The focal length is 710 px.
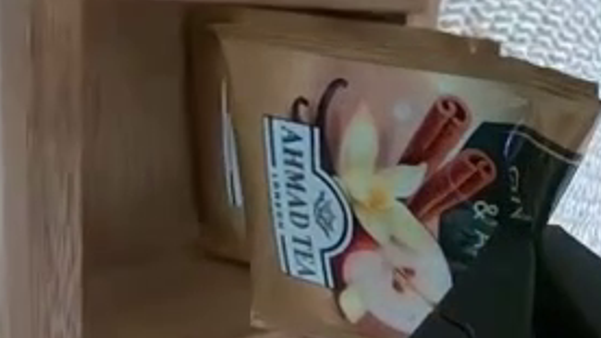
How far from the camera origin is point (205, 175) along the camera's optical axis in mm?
182

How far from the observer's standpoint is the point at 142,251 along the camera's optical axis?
0.188 metres

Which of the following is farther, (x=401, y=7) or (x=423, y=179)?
(x=401, y=7)

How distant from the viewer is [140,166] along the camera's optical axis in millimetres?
181

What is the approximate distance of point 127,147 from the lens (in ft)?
0.586

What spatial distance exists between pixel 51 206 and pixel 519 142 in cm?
8.1

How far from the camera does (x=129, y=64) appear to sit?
6.79 inches

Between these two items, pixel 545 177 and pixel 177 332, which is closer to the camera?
pixel 545 177

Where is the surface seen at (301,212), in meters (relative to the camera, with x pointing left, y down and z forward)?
(-0.001, 0.008, 0.136)

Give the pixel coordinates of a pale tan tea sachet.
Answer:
[360, 201]

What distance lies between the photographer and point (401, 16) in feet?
0.483

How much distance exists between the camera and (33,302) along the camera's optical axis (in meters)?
0.140

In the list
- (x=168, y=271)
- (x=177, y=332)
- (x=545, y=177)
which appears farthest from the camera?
(x=168, y=271)

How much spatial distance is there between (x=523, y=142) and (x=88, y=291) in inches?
4.47

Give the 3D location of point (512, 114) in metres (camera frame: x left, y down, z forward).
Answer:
(-0.031, -0.008, 0.100)

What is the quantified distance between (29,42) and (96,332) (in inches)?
2.58

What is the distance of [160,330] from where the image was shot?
16.1cm

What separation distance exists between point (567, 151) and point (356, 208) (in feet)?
0.138
